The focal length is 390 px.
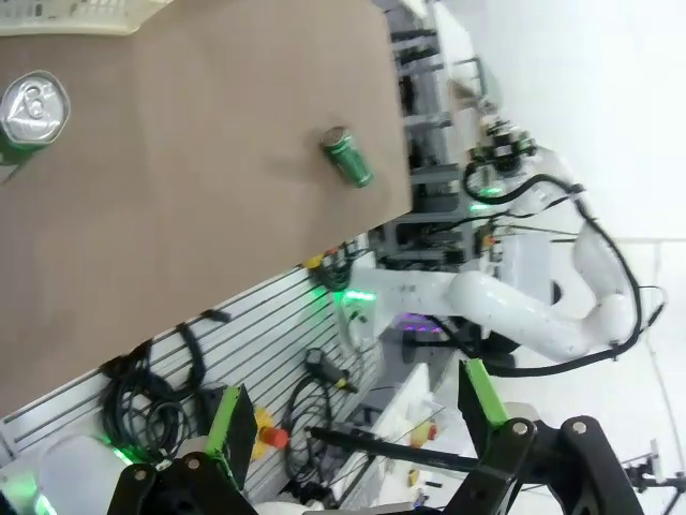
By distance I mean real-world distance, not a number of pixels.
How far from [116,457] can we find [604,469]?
1.785ft

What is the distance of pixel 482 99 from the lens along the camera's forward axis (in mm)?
2529

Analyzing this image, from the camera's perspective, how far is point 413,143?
368.7cm

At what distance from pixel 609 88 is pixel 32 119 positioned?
4.676 metres

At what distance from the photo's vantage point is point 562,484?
0.087 metres

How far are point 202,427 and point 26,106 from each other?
0.577 m

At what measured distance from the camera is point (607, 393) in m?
3.373

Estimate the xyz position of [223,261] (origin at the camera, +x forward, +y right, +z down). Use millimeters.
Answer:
(497, -160, -4)

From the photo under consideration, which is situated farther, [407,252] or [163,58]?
[407,252]

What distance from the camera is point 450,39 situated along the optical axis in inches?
93.54

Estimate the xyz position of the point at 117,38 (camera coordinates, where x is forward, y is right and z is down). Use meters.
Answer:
(0.330, -0.254, -0.252)

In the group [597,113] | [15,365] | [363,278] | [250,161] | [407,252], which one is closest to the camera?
[15,365]

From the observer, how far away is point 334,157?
705 mm

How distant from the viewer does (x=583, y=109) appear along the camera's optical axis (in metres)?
3.440

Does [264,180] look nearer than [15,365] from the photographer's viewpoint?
No

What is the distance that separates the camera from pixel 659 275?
348.5cm

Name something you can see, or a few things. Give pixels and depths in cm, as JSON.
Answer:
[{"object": "upright can", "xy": [32, 107], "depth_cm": 16.9}]

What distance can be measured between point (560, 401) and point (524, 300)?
367.7cm
